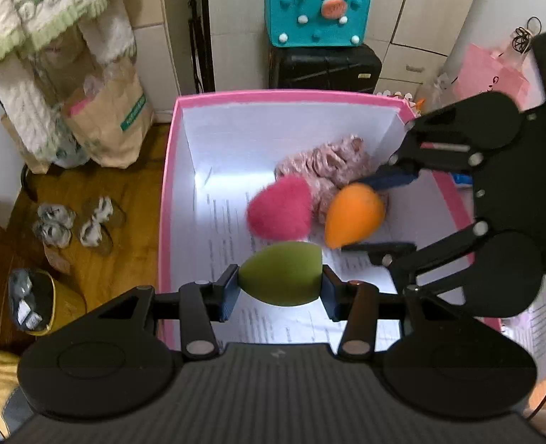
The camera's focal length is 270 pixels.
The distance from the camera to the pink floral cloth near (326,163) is 9.4 inches.
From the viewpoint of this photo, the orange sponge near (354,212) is 7.0 inches away.
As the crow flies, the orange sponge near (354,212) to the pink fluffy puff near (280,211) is 2.9 inches.
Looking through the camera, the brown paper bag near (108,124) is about 28.7 inches away.
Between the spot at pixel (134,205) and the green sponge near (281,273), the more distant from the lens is the spot at pixel (134,205).
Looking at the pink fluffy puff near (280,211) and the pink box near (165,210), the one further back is the pink fluffy puff.
